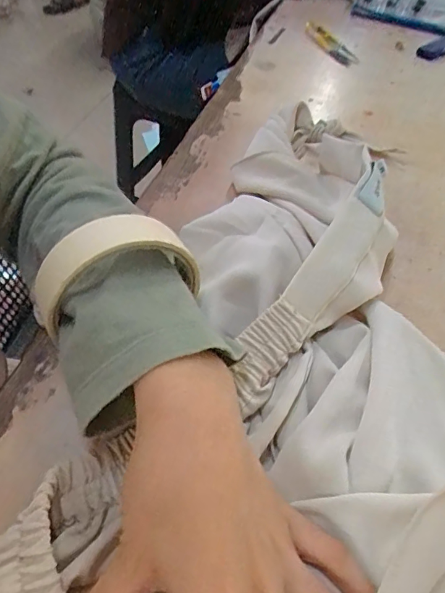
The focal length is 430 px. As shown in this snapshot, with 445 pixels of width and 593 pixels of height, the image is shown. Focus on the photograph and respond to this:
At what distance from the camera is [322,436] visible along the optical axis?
21.7 cm

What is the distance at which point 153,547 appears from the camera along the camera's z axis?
0.167m

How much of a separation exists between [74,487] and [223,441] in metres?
0.084

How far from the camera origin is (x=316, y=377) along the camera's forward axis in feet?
0.789

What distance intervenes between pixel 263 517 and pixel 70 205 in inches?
7.92

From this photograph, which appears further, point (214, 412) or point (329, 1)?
point (329, 1)

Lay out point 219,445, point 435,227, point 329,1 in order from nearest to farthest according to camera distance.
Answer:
point 219,445, point 435,227, point 329,1

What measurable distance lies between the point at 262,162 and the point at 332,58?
0.274 metres

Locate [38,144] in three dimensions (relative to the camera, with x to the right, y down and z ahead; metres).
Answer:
(-0.119, -0.098, 0.278)

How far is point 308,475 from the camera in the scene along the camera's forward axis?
21.0 cm

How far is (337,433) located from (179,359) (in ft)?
0.306

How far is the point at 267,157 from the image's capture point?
337 millimetres

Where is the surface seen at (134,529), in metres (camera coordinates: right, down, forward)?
(-0.035, 0.093, 0.172)

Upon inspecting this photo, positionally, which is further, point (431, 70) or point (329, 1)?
point (329, 1)

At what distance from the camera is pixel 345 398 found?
0.747ft

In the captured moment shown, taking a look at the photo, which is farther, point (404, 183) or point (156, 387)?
point (404, 183)

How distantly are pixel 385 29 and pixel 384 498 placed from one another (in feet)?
1.750

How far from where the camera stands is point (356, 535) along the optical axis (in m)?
0.198

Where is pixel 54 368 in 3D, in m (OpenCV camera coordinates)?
(-0.102, 0.044, 0.261)

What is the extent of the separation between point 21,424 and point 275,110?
13.21 inches

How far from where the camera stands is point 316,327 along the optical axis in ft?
0.843

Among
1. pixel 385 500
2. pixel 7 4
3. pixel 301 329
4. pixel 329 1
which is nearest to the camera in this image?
pixel 385 500

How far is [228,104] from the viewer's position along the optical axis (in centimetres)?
43.8
